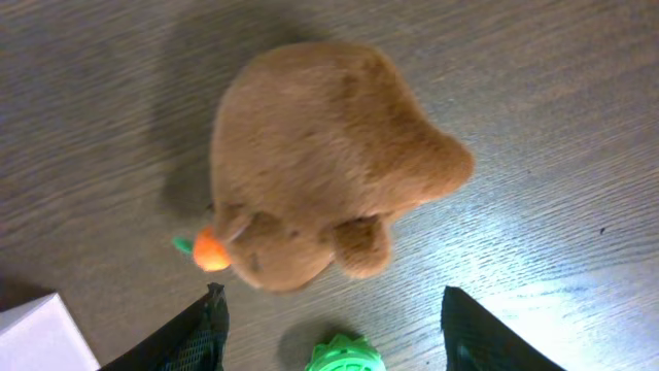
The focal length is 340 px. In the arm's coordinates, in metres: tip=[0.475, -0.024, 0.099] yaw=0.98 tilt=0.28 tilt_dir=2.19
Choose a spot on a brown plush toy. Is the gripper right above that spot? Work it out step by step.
Brown plush toy: at (333, 158)
Going straight down, the gripper lands at: (316, 255)
Offset right in the picture: about 0.005 m
Offset up in the picture: about 0.039 m
Picture right, in the arm's axes = (cos(yaw), sin(yaw)) = (cos(0.98), sin(0.98)) = (0.557, 0.830)
Picture up, in the arm's axes = (-sin(yaw), cos(yaw)) = (-0.830, 0.557)
Move = offset right * picture right + offset up * picture up = 0.005 * (0.557, 0.830) + 0.039 * (-0.830, 0.557) = (-0.030, 0.026) m
New position = tip + move = (0.475, -0.024) + (-0.030, 0.026) = (0.445, 0.002) m
Length of the move = sqrt((-0.030)^2 + 0.026^2) = 0.040 m
Lined up (within 0.02 m)? 0.040 >= 0.02, so no
